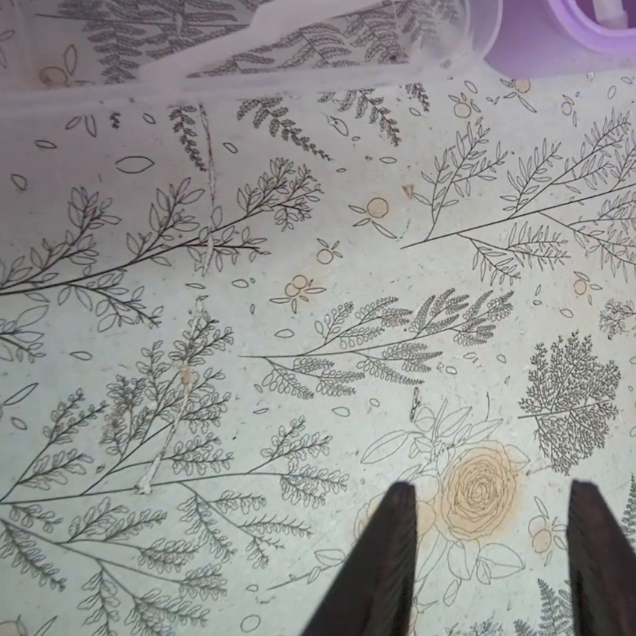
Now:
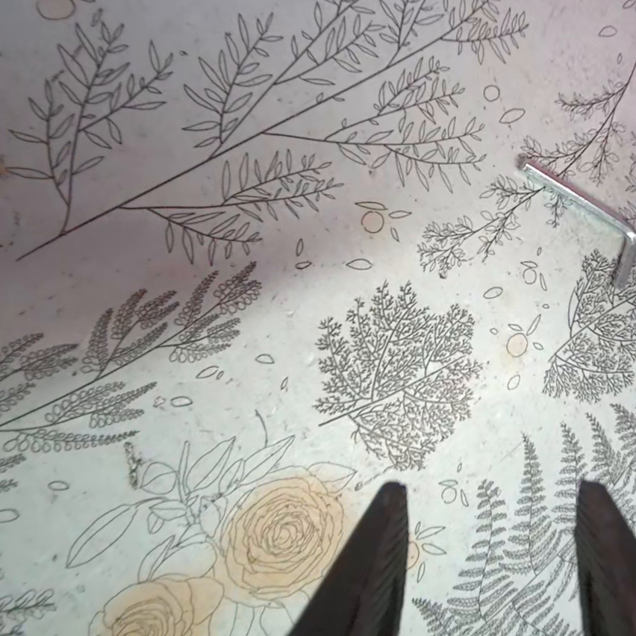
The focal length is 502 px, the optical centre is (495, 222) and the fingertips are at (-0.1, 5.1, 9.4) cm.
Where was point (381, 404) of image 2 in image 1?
[555, 416]
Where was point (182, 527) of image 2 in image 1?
[426, 460]
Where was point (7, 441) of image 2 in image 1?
[359, 361]
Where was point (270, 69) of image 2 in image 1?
[551, 174]
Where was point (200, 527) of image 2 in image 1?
[436, 465]
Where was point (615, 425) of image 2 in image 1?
out of view
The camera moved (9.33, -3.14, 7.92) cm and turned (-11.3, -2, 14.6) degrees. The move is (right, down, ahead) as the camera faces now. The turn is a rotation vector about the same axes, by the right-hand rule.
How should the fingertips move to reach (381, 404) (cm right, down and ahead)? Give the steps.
Match in image 1: (555, 416)
Lens distortion: small
Corrected for the turn = (555, 416) rotated by (11.3, 2, -14.6) degrees = (602, 289)
Parallax in x = 602 − 381 = 221 px
Pixels from centre = 602 − 495 = 107 px
Depth = (focal length × move right − pixels from centre × move ahead) ÷ parallax = (502 × 9.33 − 107 × 7.92) ÷ 221 = (4683.66 − 847.44) ÷ 221 = 3836.22 ÷ 221 = 17.4 cm
Right of the camera ≈ -3.9 cm
Down from the camera ≈ 5.9 cm
Offset = (right, down, depth) − fingertips = (-3.9, 5.9, 17.4) − (-0.1, 5.1, 9.4) = (-3.8, 0.8, 8.0) cm
Would closing now pinch that exact spot? no
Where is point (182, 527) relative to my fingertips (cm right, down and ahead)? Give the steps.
Match in image 1: (426, 460)
Lens distortion: small
Corrected for the turn = (426, 460) rotated by (11.3, 2, -14.6) degrees = (493, 355)
Parallax in x = 493 − 182 = 311 px
Pixels from centre = 493 − 495 = -2 px
Depth = (focal length × move right − pixels from centre × move ahead) ÷ parallax = (502 × 9.33 − (-2) × 7.92) ÷ 311 = (4683.66 − (-15.84)) ÷ 311 = 4699.5 ÷ 311 = 15.1 cm
Right of the camera ≈ -9.4 cm
Down from the camera ≈ 8.6 cm
Offset = (right, down, depth) − fingertips = (-9.4, 8.6, 15.1) − (-0.1, 5.1, 9.4) = (-9.3, 3.5, 5.7) cm
Would closing now pinch that exact spot? no
